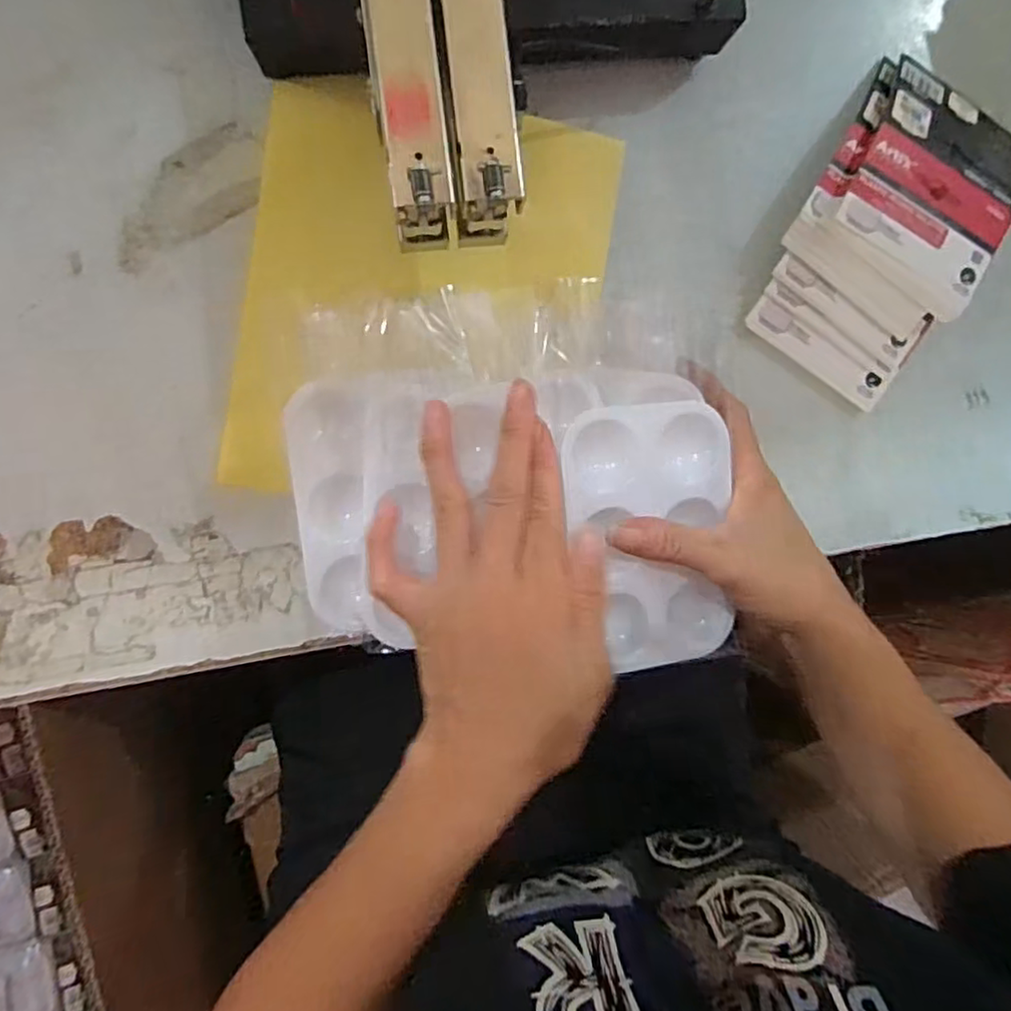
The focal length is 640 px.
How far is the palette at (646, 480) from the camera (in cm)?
30.3
